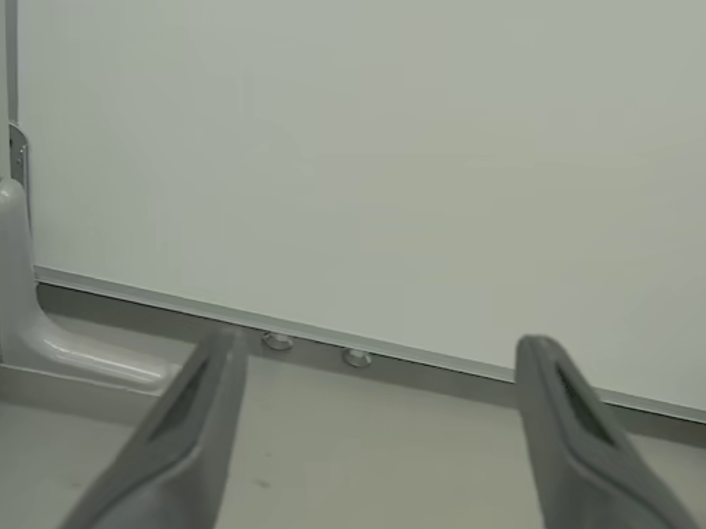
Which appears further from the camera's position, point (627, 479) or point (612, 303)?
point (612, 303)

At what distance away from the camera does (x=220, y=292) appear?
0.739 meters

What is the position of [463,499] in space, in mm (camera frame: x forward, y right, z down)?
(720, 122, 256)

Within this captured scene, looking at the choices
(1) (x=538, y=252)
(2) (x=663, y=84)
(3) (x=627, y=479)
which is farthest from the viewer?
(1) (x=538, y=252)

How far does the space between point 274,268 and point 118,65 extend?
0.245 meters

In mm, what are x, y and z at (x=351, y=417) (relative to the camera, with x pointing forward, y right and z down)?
(777, 0, 178)

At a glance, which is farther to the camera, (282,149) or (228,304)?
(228,304)

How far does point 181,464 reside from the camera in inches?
3.28

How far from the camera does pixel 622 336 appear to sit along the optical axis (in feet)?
2.531

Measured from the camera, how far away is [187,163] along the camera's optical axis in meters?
0.652

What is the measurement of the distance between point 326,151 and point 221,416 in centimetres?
56.5

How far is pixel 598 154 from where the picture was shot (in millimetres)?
647

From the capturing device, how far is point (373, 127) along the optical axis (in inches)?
24.89

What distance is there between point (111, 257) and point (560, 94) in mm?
470

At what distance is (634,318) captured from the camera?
757 millimetres

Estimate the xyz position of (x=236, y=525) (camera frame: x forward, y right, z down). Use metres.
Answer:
(0.621, -0.108, 0.246)

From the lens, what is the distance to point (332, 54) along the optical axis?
0.594 m

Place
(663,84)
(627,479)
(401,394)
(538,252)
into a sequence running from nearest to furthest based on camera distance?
(627,479)
(663,84)
(538,252)
(401,394)

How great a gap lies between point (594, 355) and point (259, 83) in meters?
0.485

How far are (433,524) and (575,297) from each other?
289 millimetres

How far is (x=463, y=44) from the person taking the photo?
59.0 centimetres

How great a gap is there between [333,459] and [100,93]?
1.402 ft

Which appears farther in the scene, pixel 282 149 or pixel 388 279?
pixel 388 279
